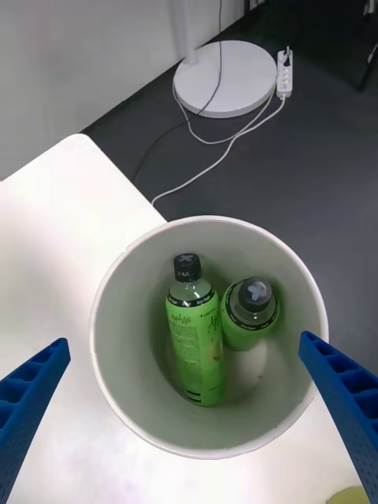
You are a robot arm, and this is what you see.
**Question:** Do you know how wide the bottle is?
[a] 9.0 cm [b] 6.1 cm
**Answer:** b

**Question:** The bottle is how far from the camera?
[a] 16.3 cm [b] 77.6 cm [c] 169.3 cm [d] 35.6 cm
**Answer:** d

